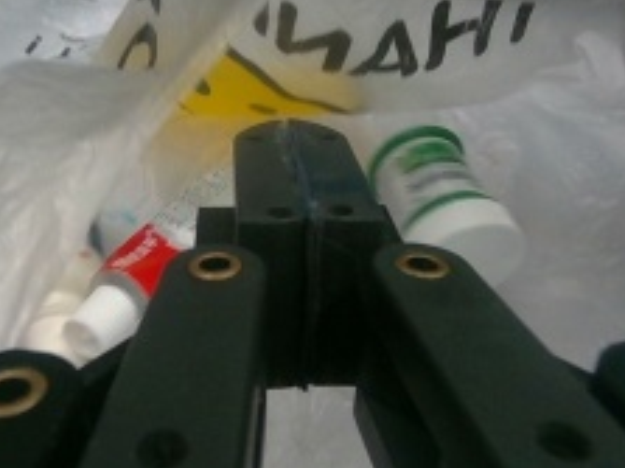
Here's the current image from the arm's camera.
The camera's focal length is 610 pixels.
Q: please estimate depth for the point at (287,166)
(A) 15.5 cm
(B) 10.8 cm
(C) 22.1 cm
A: (B) 10.8 cm
Q: Distance from camera to the point at (433,393): does it exceed 12 cm?
(A) No
(B) Yes
A: (A) No
Q: please estimate depth for the point at (343,169)
(A) 10.8 cm
(B) 7.4 cm
(C) 15.7 cm
A: (A) 10.8 cm
